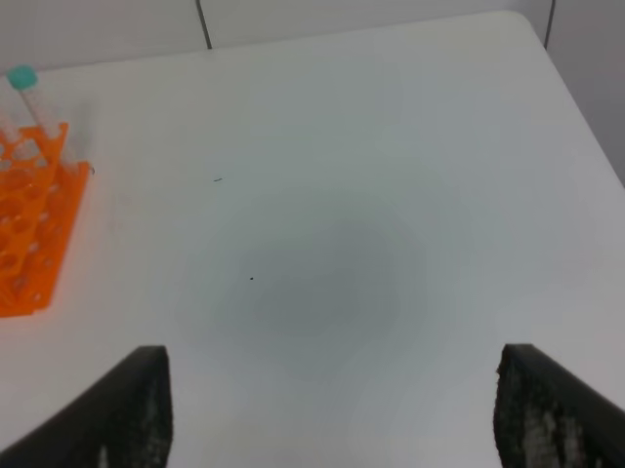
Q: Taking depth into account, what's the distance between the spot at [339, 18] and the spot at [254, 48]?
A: 10.2cm
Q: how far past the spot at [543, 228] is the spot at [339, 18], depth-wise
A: 20.4cm
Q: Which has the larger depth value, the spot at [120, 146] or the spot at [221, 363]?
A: the spot at [120, 146]
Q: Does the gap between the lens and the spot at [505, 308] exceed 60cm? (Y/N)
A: N
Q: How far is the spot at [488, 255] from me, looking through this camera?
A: 44.7cm
